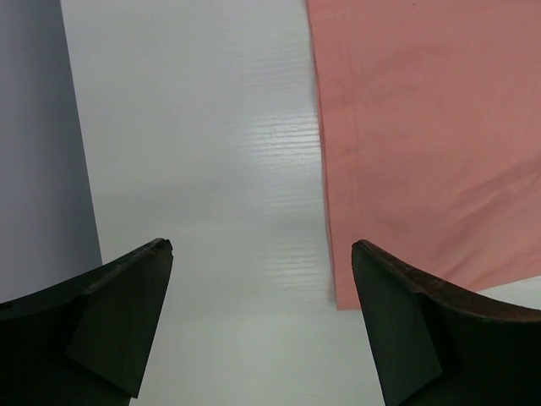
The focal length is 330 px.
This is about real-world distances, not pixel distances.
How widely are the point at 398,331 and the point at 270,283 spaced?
196mm

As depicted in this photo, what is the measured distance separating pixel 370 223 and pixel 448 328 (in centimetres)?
19.8

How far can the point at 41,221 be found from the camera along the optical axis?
0.948 feet

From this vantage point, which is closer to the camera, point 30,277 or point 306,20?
point 306,20

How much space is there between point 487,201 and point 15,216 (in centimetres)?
37.0

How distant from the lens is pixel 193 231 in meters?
0.293

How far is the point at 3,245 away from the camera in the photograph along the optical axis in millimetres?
258

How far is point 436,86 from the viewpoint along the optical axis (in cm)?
23.9

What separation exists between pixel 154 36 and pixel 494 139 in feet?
0.918

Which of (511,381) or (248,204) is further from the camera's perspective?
(248,204)

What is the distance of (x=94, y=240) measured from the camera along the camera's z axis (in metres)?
0.325

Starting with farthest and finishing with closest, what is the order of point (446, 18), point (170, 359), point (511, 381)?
point (170, 359) → point (446, 18) → point (511, 381)

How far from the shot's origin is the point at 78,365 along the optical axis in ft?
0.260

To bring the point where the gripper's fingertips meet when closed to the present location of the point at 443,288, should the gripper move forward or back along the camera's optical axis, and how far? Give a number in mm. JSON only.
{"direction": "back", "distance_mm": 61}

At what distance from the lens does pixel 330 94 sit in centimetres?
25.4

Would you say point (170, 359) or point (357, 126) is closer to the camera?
point (357, 126)

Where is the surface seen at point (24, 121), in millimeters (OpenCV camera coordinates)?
(-211, -73, 278)

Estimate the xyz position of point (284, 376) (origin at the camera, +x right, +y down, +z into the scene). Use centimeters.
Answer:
(1.0, 15.1, 29.5)

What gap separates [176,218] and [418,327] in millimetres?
246

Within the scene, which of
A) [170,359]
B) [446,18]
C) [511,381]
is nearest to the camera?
[511,381]

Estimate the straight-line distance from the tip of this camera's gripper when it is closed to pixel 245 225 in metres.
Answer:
0.135

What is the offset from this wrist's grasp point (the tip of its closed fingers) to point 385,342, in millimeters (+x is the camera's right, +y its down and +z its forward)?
(42, 28, -43)

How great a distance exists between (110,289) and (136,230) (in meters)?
0.225

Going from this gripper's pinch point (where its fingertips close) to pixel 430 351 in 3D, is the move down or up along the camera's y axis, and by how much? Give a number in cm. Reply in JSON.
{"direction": "down", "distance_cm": 1.7}

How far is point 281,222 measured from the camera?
0.276 metres

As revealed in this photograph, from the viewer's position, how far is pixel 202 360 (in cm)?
30.9

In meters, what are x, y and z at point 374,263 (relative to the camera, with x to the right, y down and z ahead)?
(0.036, 0.020, 0.117)
